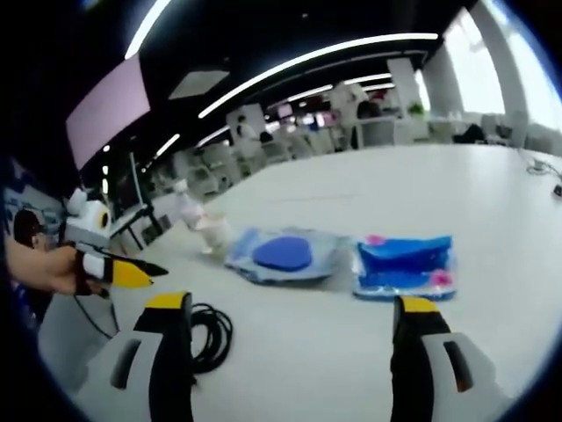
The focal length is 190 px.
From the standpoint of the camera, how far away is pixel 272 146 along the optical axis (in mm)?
2966

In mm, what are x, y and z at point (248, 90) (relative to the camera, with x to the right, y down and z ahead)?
(-1120, -3390, 4175)

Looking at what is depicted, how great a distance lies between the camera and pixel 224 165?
4.03m

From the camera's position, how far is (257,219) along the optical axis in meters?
0.50

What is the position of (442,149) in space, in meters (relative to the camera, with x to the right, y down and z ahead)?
(0.696, -0.299, 0.600)

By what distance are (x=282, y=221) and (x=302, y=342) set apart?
0.30 meters

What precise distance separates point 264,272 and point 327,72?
5.44 meters

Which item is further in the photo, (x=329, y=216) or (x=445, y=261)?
(x=329, y=216)

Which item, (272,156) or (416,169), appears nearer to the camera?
(416,169)

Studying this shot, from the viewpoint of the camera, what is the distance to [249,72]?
312.0 centimetres

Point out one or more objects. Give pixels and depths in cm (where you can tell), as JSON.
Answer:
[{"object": "blue packet", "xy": [404, 265], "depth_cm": 19.2}, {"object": "cable", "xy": [210, 338]}, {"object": "pouch", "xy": [283, 254], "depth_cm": 30.0}]

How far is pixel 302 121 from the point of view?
3.23 m

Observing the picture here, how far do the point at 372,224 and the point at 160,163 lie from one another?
208.41 inches

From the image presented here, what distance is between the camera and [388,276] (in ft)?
0.65

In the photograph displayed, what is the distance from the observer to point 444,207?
0.27 meters

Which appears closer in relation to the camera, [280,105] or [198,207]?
[198,207]

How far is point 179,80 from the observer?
208.0 centimetres

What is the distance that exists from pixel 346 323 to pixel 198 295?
244 millimetres
